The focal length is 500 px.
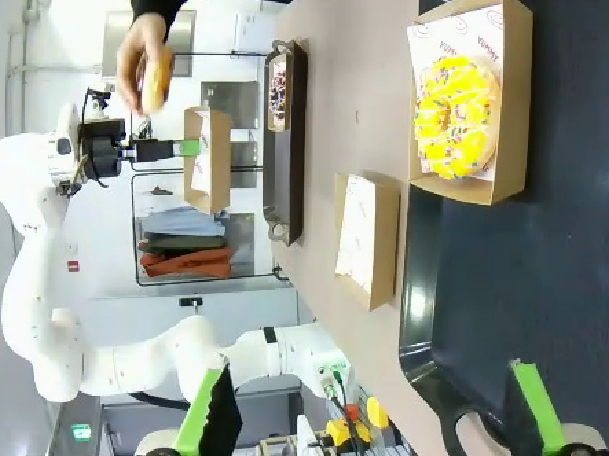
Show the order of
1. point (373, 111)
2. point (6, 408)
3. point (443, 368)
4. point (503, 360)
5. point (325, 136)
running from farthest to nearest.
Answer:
point (6, 408), point (325, 136), point (373, 111), point (443, 368), point (503, 360)

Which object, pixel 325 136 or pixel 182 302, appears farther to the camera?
pixel 182 302

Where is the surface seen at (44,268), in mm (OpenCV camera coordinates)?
(-447, 66, 777)

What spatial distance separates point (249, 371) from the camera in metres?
1.092

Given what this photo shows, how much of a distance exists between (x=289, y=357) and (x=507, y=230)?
0.844m

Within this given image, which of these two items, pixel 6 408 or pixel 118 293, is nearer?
pixel 6 408

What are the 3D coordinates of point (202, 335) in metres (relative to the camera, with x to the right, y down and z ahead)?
(-0.231, 0.240, 1.089)

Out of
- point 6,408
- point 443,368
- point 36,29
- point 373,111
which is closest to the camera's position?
point 443,368

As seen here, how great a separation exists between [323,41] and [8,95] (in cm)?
396.1

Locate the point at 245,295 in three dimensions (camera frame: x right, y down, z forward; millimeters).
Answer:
(-546, 617, 4516)

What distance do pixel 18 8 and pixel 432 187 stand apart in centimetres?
466.7

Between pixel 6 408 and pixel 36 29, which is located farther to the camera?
pixel 36 29

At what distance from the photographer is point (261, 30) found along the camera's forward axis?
425.4cm

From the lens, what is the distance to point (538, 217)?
0.306 metres

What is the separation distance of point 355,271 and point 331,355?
0.547m

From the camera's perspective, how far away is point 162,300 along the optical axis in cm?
436.2

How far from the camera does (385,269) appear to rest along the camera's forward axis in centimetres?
54.3

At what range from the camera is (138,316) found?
4327 millimetres

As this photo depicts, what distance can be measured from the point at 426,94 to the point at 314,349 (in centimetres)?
83.9

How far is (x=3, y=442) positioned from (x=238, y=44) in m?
3.776

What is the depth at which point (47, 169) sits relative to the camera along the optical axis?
2.194 feet

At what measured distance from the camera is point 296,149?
90.0 centimetres

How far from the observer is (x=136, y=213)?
4.168m
